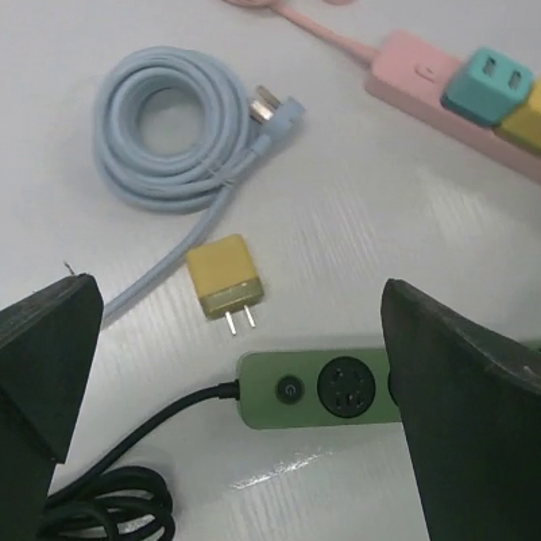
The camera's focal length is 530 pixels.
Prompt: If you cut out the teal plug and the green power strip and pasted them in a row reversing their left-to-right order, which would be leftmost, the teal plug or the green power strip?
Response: the teal plug

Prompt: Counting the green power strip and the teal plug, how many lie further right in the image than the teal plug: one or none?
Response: none

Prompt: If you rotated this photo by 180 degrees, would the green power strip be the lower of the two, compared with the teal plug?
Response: no

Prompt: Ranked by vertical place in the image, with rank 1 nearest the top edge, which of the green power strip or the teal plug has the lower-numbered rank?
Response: the teal plug

